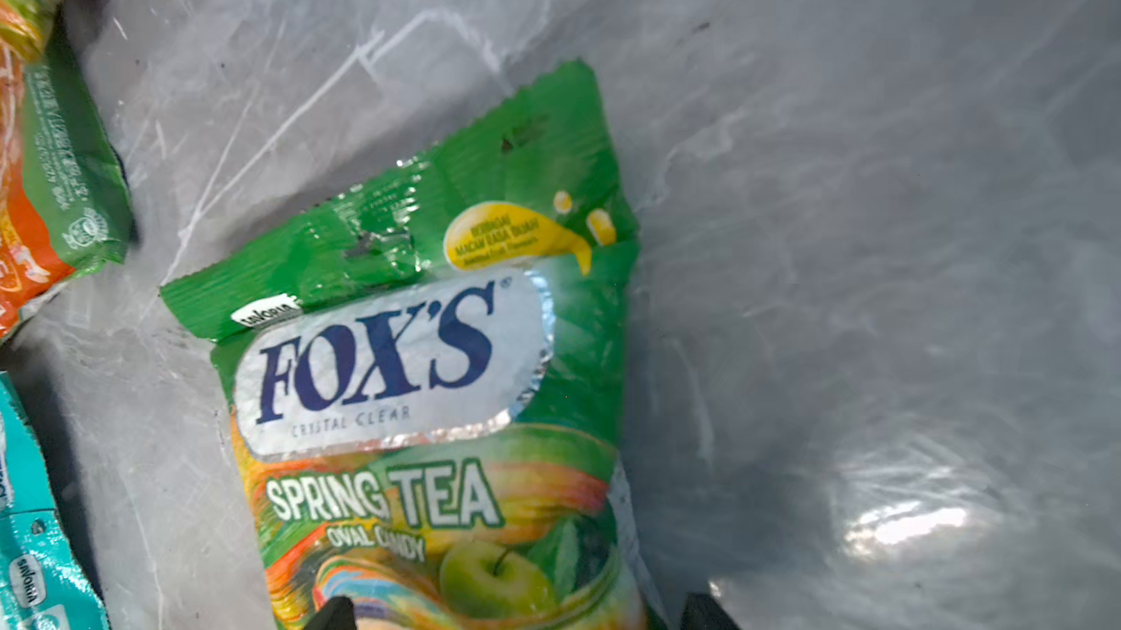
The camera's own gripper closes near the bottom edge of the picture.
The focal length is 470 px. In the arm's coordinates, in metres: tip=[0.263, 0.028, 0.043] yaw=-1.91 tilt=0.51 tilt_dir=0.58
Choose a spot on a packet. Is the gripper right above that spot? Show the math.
Packet: pixel (442, 447)
Where the gripper would land: (511, 620)
Error right in the image ~ -0.012 m
Error up in the image ~ 0.034 m
Image right, in the arm's axes = (cos(yaw), sin(yaw)) = (cos(-1.91), sin(-1.91)) = (-0.333, -0.943)
Image up, in the arm's axes = (-sin(yaw), cos(yaw)) = (0.943, -0.333)
Move = error right * image right + error up * image up = -0.012 * (-0.333, -0.943) + 0.034 * (0.943, -0.333) = (0.036, 0.000) m
Target = tip + move = (0.263, 0.028) + (0.036, 0.000) = (0.299, 0.028) m
Length of the move = sqrt(0.036**2 + 0.000**2) = 0.036 m
Lined up (within 0.02 m)? 0.036 >= 0.02, so no
